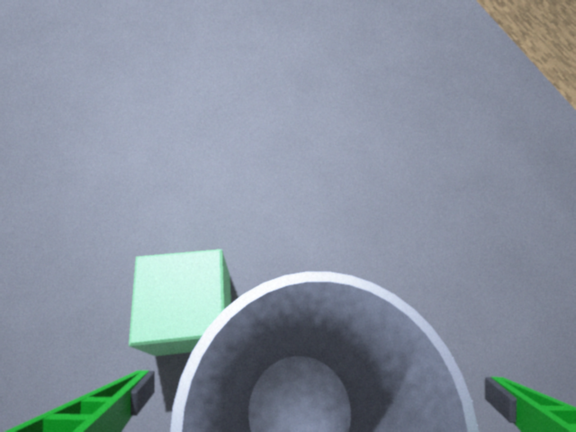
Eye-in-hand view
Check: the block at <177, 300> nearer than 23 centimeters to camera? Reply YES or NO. YES.
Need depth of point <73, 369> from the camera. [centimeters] It's 19.3 centimeters away.
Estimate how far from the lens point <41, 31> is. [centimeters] Somewhere near 31.1 centimeters.
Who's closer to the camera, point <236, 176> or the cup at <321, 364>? It looks like the cup at <321, 364> is nearer.
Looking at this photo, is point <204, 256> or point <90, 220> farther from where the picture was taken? Point <90, 220>, I'd say.
